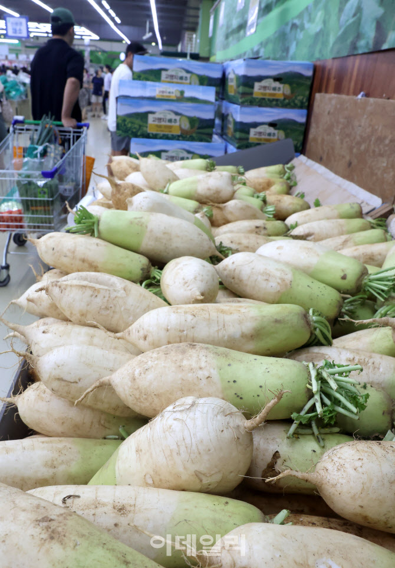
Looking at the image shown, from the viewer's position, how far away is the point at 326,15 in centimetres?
460

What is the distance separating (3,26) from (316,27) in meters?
34.4

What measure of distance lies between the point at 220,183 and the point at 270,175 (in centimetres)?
130

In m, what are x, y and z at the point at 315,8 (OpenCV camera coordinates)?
(1.42, -3.32, 4.93)

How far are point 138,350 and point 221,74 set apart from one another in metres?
4.97

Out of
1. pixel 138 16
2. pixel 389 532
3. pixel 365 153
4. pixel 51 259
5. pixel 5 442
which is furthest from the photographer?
pixel 138 16

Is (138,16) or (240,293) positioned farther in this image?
(138,16)

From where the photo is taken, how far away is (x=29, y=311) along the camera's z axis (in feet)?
6.75

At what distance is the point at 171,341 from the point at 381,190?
2.44 m

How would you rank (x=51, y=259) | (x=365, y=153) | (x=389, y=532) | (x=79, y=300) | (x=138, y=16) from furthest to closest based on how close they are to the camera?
(x=138, y=16) → (x=365, y=153) → (x=51, y=259) → (x=79, y=300) → (x=389, y=532)

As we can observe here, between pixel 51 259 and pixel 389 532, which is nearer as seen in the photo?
pixel 389 532

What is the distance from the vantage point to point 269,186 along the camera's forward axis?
4.16 metres

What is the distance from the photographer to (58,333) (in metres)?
1.71

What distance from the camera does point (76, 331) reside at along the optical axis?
173 cm

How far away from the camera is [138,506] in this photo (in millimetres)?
1061

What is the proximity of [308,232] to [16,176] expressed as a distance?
2.69 meters

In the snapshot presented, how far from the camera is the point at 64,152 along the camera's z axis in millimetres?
4316

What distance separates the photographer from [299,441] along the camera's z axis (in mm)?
1273

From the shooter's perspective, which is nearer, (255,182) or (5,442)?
(5,442)

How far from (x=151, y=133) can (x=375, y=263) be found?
374 centimetres

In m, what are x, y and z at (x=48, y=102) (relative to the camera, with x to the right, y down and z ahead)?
(-1.94, -2.35, 5.30)

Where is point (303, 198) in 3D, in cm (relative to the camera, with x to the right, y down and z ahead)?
(101, -82, 388)

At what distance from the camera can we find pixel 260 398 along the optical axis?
1.28 meters
